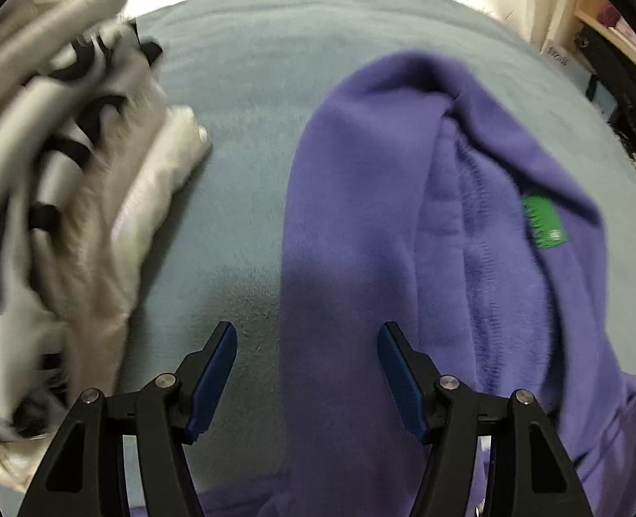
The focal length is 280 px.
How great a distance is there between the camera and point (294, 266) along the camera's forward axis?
0.391 feet

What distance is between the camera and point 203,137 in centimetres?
16.5

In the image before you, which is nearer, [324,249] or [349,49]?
[324,249]

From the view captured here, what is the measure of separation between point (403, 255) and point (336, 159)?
0.058 meters

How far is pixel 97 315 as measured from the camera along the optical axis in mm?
91

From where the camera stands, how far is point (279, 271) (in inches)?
5.40

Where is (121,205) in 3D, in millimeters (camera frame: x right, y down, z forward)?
(-90, -25, 102)

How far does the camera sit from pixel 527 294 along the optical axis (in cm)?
13.5

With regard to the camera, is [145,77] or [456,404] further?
[145,77]

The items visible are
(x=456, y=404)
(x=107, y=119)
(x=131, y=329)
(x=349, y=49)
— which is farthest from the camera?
(x=349, y=49)

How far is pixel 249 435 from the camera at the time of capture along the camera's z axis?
11.2cm

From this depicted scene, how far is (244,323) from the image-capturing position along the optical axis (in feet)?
0.424

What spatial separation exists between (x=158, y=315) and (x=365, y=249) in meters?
0.111

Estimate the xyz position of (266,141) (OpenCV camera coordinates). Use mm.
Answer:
(-34, -78, 170)

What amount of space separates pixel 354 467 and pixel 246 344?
0.080m

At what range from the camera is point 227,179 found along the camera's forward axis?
15.8cm

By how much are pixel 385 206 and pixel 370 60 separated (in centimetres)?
19.1

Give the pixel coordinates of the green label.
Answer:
(546, 223)
